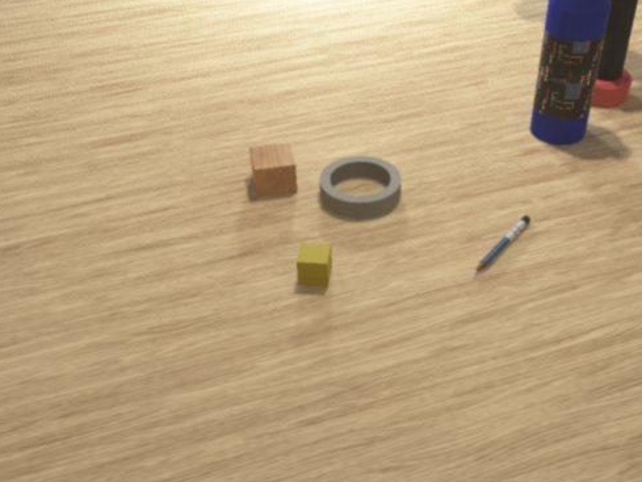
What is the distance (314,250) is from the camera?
3.011ft

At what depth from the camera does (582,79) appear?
3.495 feet

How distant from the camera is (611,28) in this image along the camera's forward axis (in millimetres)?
1141

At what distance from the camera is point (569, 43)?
1.037 m

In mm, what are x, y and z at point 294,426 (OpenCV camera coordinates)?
(-24, 172, 771)

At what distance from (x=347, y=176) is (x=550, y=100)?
0.940 ft

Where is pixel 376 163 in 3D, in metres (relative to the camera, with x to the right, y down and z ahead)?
(0.070, -0.098, 1.064)

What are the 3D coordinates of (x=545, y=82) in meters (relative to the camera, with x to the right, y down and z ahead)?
(0.293, -0.207, 1.087)

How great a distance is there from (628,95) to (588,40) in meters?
0.207

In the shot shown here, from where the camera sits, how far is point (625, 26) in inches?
44.76

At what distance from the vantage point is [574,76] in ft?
3.483

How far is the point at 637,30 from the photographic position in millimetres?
1389

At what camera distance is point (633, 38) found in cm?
136.7

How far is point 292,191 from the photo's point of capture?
1.059 metres
